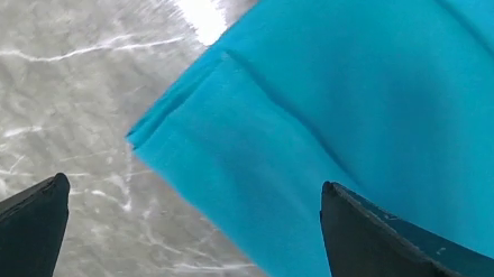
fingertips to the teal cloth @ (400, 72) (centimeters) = 10.3
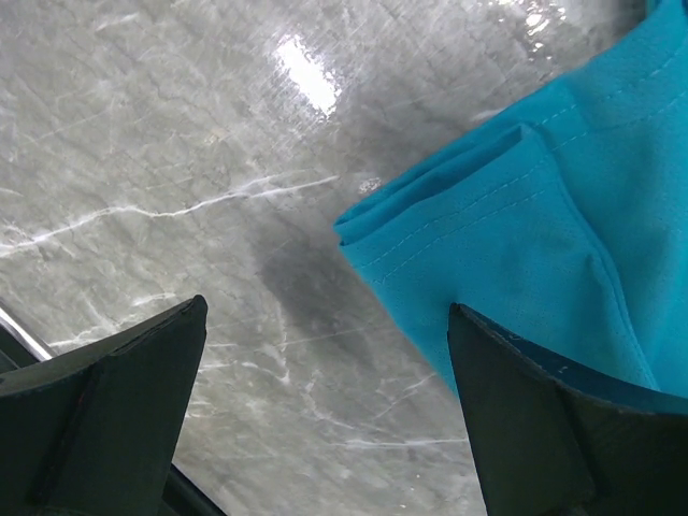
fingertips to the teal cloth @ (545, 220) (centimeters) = 7.9
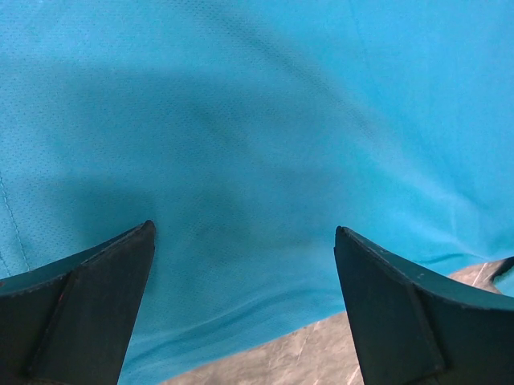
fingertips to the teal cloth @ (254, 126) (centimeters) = 5.3
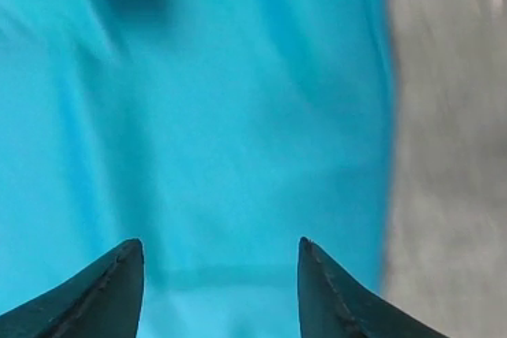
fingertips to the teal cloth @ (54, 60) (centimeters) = 11.7
